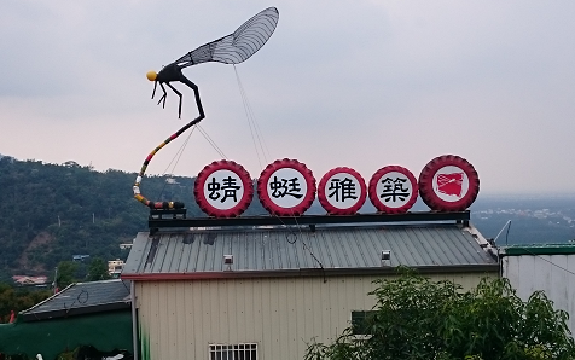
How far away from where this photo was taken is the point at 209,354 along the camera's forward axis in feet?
53.6

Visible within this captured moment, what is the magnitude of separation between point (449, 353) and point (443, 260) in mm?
8660

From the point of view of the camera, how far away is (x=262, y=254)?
17.5 meters

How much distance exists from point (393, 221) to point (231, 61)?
6902 millimetres

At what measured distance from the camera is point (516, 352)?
27.3 ft

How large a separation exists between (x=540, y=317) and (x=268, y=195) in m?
10.6

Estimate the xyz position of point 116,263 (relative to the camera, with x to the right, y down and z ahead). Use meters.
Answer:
(-9.10, 4.48, 35.57)

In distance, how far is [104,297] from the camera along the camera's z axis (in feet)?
58.7

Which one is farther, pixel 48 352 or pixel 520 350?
pixel 48 352

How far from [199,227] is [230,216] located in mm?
989

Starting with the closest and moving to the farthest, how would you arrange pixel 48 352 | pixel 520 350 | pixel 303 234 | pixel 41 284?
1. pixel 520 350
2. pixel 48 352
3. pixel 303 234
4. pixel 41 284

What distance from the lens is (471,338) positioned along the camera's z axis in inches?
342

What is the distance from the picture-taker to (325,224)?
18.9 meters

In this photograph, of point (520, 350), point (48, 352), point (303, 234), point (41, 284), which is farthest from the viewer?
point (41, 284)

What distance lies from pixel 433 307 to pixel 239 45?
12703 millimetres

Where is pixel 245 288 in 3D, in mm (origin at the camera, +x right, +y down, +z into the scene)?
(-1040, 2709, 16614)

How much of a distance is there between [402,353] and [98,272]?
50396 millimetres

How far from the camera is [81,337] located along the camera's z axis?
16.1 metres

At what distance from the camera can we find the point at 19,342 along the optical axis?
15.9 metres

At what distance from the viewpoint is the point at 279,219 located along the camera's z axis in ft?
61.6

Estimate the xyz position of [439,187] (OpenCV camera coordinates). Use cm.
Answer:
(441, 23, 1916)

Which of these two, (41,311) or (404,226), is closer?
(41,311)

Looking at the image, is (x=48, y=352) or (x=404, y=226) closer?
(x=48, y=352)
